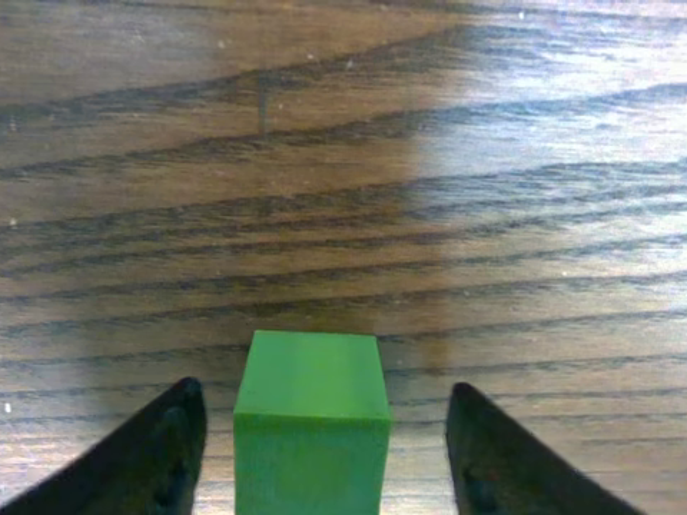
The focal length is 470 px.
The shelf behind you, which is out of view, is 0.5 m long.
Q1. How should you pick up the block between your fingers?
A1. Close gently on its opposite sides

Q2. The green cube at <312, 415> or point <571, 258>, which one's closer?
A2. The green cube at <312, 415>.

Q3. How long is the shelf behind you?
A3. The shelf behind you is 0.5 m long.

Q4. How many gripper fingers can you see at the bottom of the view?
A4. You can see two gripper fingers.

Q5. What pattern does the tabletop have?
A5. Dark, streaky wood grain

Q6. What's the distance to point <377, 118> from the camera position?
A6. 8.5 cm.

